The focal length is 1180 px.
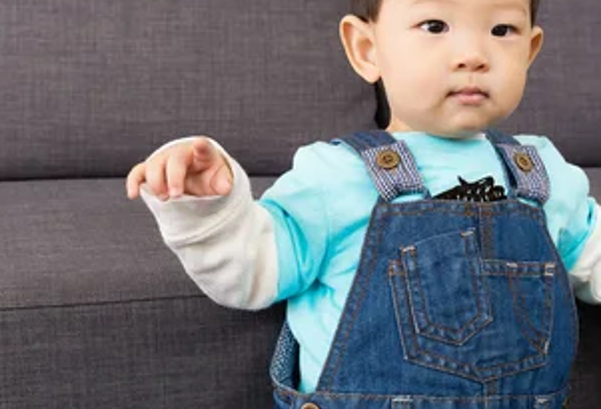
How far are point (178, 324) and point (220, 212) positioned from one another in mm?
210

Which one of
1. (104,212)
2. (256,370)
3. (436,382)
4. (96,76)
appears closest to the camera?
(436,382)

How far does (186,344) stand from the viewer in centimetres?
106

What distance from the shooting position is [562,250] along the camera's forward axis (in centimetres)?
106

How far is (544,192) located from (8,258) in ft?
1.59

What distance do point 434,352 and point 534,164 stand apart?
20cm

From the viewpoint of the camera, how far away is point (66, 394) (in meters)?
1.04

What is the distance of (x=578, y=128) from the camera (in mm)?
1701

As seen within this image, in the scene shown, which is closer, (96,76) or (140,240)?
(140,240)

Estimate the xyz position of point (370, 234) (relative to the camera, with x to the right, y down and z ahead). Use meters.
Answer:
(0.06, 0.02, 0.94)

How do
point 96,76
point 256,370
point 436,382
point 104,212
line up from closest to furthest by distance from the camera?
point 436,382 → point 256,370 → point 104,212 → point 96,76

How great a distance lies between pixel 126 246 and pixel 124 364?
0.46ft

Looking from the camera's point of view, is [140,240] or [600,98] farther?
[600,98]

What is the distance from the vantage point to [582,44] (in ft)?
5.64

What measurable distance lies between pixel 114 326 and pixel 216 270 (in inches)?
6.5

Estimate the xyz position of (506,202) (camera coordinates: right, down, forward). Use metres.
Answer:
(0.17, 0.00, 0.96)

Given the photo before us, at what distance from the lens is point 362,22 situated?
3.38 ft

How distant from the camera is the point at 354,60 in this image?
1053 mm

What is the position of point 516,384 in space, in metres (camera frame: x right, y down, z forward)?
(0.17, 0.14, 0.94)

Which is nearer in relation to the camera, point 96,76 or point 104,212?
point 104,212

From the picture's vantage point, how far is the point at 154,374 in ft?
3.47

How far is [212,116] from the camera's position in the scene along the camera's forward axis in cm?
159

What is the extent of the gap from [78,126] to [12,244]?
0.42 metres
